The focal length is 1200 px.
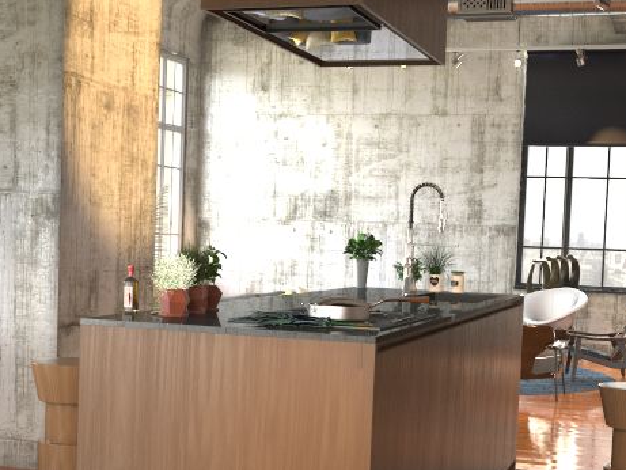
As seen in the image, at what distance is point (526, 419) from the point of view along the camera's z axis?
1118cm

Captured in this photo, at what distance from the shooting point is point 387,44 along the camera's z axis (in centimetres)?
566

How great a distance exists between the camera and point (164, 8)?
18.2 m

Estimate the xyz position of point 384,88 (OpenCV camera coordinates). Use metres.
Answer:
(1.09, -2.22, 18.73)

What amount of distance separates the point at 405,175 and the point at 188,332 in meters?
14.1

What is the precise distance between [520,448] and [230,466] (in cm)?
529

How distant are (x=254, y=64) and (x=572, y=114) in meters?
5.02

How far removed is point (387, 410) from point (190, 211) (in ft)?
48.8

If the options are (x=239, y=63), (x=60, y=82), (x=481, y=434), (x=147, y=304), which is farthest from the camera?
(x=239, y=63)

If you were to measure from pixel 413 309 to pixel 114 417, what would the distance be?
2.10 metres

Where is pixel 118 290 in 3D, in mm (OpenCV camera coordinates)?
(-1417, 401, 8720)

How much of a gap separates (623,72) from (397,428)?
13.7 meters

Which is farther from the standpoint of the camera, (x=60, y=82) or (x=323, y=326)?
(x=60, y=82)

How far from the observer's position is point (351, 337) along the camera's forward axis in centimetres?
456

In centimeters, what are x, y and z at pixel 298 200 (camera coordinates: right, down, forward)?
(-24, -54, 1912)

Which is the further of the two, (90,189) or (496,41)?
(496,41)

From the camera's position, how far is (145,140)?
358 inches

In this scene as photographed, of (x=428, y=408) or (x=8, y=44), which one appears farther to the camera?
(x=8, y=44)

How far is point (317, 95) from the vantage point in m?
19.0

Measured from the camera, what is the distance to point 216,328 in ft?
15.5

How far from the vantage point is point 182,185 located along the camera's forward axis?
19.2 meters

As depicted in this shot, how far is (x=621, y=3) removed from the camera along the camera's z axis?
1359cm

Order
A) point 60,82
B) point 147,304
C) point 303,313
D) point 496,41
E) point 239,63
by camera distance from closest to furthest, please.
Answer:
point 303,313 < point 60,82 < point 147,304 < point 496,41 < point 239,63
